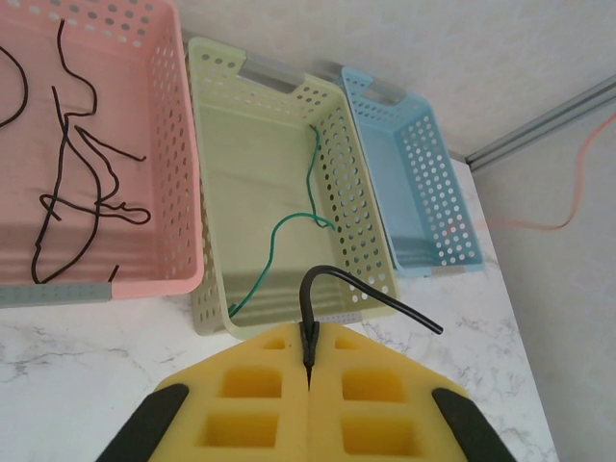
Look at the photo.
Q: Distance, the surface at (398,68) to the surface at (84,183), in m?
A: 0.467
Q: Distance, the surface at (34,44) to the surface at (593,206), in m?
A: 0.870
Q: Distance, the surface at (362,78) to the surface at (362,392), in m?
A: 0.519
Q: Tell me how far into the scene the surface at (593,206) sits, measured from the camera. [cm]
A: 69.1
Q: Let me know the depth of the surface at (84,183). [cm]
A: 33.3
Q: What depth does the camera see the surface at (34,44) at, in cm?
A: 34.6
